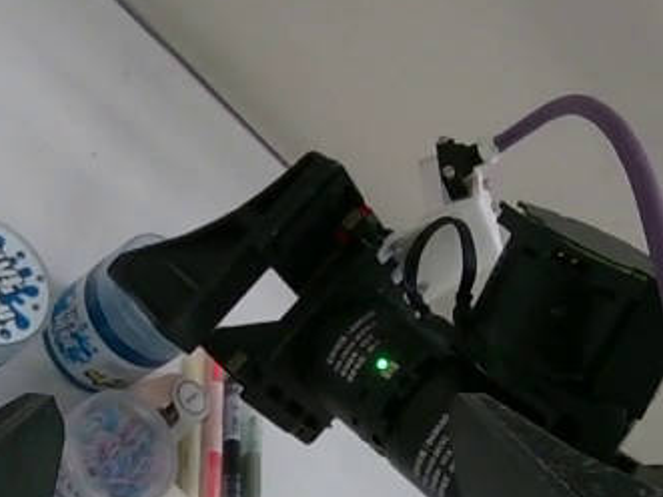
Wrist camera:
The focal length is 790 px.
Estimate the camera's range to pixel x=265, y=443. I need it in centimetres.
It's about 50.1 centimetres away.
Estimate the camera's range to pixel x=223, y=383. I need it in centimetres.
It's about 49.5 centimetres away.
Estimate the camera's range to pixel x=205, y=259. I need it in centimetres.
It's about 33.7 centimetres away.
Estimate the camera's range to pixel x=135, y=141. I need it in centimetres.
It's about 54.5 centimetres away.
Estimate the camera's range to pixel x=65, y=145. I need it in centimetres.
It's about 48.8 centimetres away.
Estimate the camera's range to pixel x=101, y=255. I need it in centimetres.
It's about 46.7 centimetres away.
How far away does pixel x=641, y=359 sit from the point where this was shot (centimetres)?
Depth: 26.7 centimetres.
